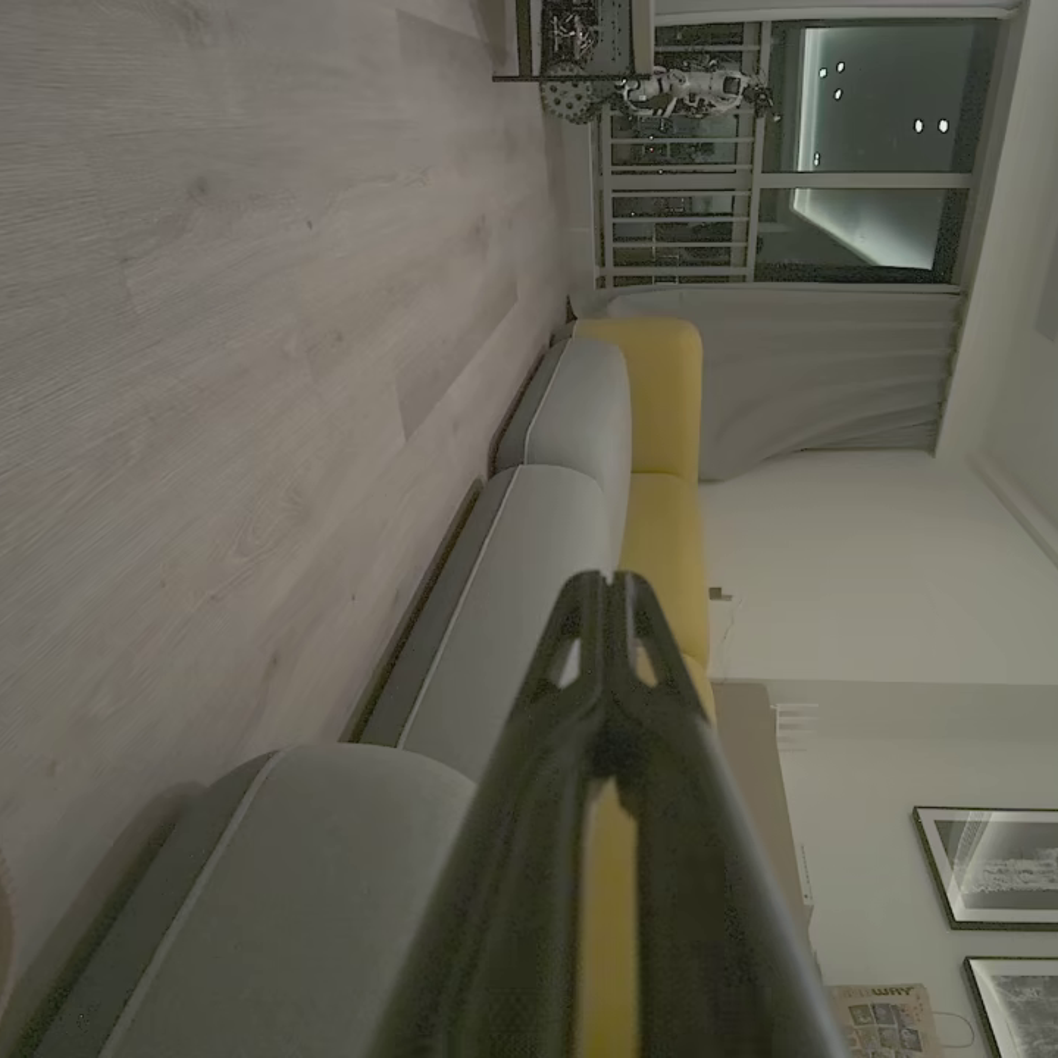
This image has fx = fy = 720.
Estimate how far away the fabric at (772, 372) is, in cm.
380.9
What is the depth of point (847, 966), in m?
1.946
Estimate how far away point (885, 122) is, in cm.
367.5
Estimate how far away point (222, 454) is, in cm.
82.0
